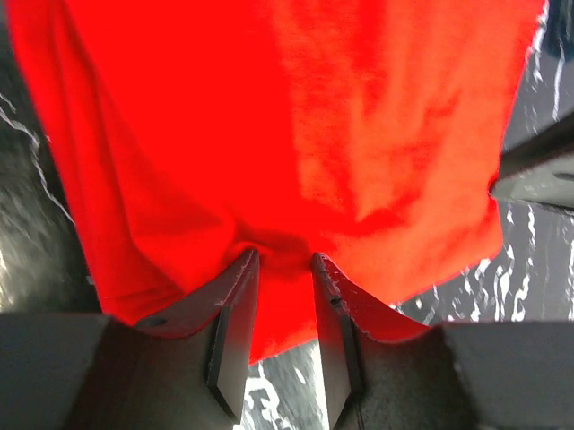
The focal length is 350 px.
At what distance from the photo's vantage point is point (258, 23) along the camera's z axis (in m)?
0.133

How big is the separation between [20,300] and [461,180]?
221 mm

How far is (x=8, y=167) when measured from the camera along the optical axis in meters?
0.112

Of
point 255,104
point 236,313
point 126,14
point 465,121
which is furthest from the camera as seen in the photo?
point 465,121

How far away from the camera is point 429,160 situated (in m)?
0.189

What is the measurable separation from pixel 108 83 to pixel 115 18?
0.069ft

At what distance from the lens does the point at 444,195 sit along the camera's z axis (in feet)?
0.657

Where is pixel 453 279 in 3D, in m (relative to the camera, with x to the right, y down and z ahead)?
(0.125, 0.046, 0.264)

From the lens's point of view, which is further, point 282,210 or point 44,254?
point 282,210

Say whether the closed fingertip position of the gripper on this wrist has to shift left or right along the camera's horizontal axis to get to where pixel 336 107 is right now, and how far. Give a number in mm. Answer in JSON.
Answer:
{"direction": "right", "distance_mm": 23}

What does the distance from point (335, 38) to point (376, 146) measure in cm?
5.2

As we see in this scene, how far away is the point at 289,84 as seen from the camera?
14.3 cm

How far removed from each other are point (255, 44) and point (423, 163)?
0.355ft

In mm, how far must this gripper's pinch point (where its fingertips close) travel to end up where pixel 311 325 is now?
36

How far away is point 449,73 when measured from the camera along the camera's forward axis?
18.6 centimetres

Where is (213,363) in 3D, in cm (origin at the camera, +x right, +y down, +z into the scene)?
(-1.3, 2.6, 6.2)

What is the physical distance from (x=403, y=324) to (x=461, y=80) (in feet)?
0.550

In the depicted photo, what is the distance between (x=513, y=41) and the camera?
203 millimetres

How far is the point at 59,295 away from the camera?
0.412 ft

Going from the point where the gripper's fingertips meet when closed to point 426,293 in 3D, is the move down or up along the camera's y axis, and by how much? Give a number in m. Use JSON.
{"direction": "down", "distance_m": 0.034}

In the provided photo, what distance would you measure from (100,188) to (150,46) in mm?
51

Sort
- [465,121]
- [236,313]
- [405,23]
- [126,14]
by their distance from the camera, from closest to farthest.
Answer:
[236,313] < [126,14] < [405,23] < [465,121]

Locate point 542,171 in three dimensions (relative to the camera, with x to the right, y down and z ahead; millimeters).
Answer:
(156, -29, 212)

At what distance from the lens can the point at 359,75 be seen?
15.8 cm

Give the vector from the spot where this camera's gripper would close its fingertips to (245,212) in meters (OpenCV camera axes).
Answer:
(-0.015, -0.022, -0.008)

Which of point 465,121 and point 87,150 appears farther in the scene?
point 465,121

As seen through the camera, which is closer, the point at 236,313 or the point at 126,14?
the point at 236,313
